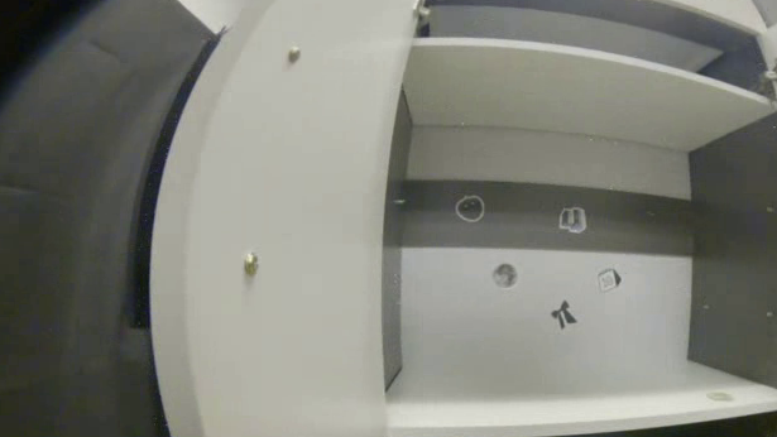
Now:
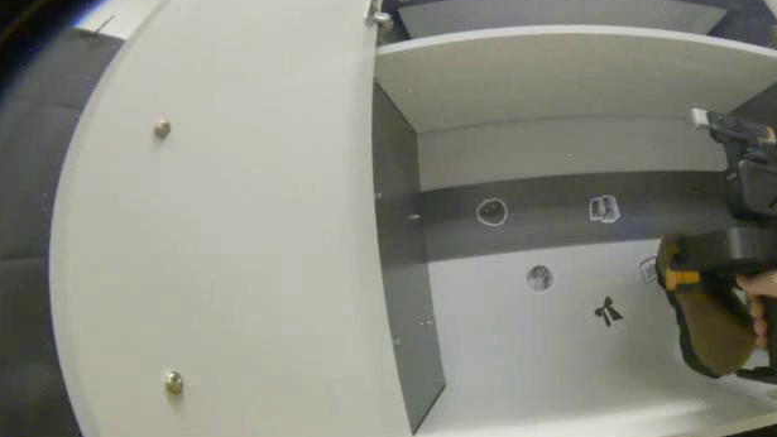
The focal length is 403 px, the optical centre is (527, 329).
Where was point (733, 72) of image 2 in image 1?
[713, 110]
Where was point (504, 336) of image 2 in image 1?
[464, 325]
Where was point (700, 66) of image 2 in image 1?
[685, 101]
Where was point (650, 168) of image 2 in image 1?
[619, 187]
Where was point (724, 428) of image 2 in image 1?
[667, 420]
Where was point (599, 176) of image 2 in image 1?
[573, 189]
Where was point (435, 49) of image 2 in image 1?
[457, 50]
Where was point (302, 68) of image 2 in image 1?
[368, 43]
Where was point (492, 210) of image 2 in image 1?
[470, 206]
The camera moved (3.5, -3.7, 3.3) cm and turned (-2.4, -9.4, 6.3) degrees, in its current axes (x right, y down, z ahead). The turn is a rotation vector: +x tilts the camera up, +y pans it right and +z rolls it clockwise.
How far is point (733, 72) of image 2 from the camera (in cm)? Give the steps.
Same point in image 1: (713, 110)
Lens distortion: too large to triangulate
Depth ≈ 35.9 cm
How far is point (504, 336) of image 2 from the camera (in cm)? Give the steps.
Same point in image 1: (464, 325)
Lens distortion: small
With the camera's turn undone = (464, 325) rotated by (2.4, 9.4, -6.3) degrees = (529, 311)
Disparity in x = 529 − 504 = 25 px
Pixels from centre = 529 − 527 = 2 px
Depth = (focal length × move right − pixels from centre × move ahead) ÷ disparity = (403 × 3.5 − 2 × 3.3) ÷ 25 = (1410.5 − 6.6) ÷ 25 = 1403.9 ÷ 25 = 56.2 cm
